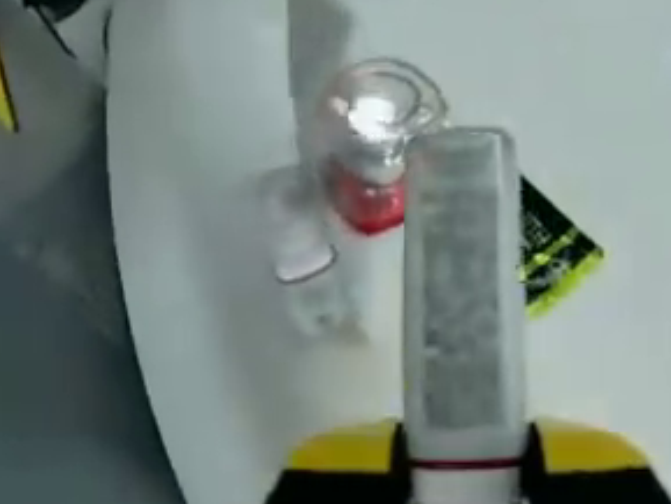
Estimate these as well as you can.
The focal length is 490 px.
### Is pixel (368, 112) nearer to the camera than pixel (337, 284), or the other way round?
pixel (368, 112)

### Is pixel (340, 224) nearer to the camera than pixel (128, 193), or the other way round?
pixel (340, 224)

### Is pixel (335, 205) nearer to the camera than pixel (247, 372), or the other way round?
pixel (335, 205)

### Tell me if pixel (660, 49) is nearer to the camera than 20 centimetres.
no

### Straight-line distance, pixel (335, 205) to pixel (368, 112), in centimetres? Just the number.
4.4

